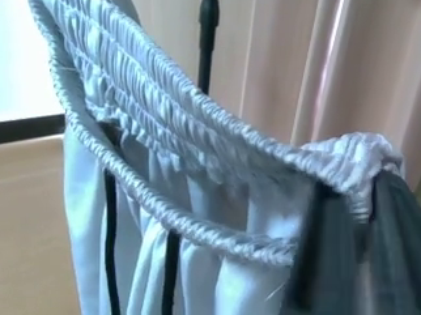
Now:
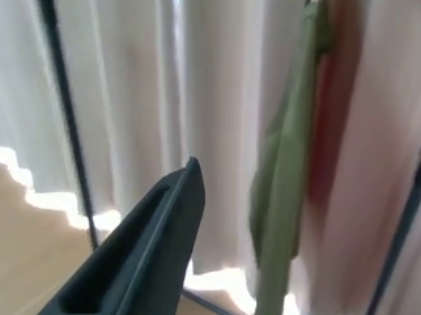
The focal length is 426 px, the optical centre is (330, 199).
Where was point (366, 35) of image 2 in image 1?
out of view
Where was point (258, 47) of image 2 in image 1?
[409, 100]
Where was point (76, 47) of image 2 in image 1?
[223, 82]
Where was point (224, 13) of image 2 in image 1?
[379, 60]
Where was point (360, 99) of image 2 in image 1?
out of view
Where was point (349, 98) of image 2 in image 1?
out of view
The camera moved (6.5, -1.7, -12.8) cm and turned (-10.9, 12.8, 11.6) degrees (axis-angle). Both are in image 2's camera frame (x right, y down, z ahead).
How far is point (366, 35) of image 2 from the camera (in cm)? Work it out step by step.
Match in image 1: out of view, so can't triangulate
Depth by eye ≈ 68.6 cm
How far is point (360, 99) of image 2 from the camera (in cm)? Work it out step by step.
Match in image 1: out of view, so can't triangulate
Depth by eye ≈ 75.5 cm
